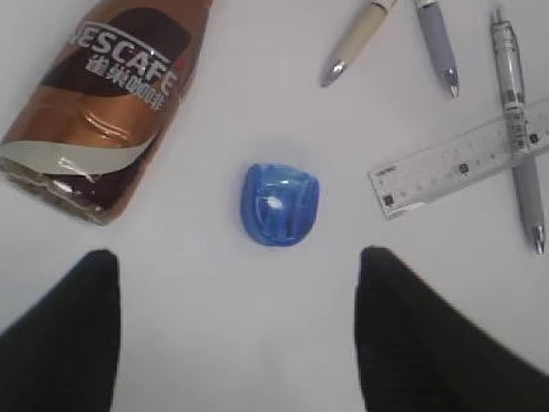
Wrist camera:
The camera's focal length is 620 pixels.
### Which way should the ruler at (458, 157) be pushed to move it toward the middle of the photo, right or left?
Left.

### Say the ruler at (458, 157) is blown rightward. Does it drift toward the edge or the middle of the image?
The edge.

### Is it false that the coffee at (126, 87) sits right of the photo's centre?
Yes.

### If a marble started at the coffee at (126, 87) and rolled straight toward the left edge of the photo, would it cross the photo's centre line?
No.

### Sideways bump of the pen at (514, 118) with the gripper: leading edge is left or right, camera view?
Right.

